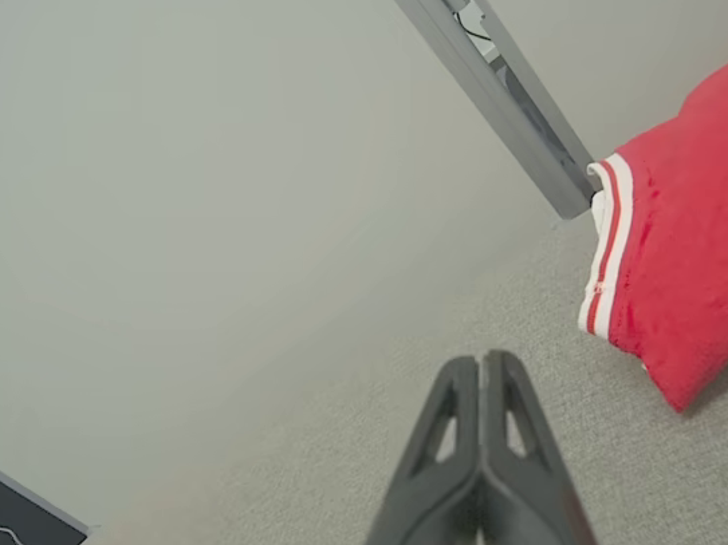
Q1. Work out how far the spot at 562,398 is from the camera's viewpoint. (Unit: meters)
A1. Roughly 0.285 m.

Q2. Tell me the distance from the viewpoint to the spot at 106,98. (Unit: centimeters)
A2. Roughly 74.9 cm from the viewpoint.

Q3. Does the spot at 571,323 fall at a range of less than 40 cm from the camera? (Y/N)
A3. Y

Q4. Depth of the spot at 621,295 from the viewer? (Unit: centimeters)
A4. Depth: 24.9 cm.

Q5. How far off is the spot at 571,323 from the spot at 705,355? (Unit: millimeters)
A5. Around 103 mm, point to point.

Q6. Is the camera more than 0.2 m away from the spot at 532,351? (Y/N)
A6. Y

